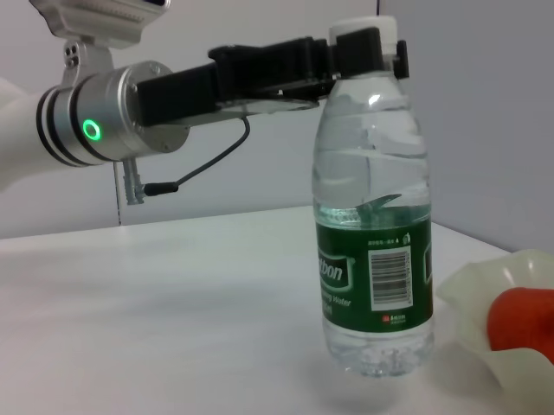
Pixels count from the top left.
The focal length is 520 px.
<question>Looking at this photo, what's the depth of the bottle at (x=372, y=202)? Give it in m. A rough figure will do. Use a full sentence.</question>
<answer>From the viewpoint of this photo, the bottle at (x=372, y=202) is 0.24 m away.</answer>
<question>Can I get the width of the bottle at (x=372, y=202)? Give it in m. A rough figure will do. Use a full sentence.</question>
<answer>Side to side, the width of the bottle at (x=372, y=202) is about 0.05 m.</answer>
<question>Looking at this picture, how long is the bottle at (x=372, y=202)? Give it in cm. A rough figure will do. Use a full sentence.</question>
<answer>Based on the photo, the length of the bottle at (x=372, y=202) is estimated at 17 cm.</answer>
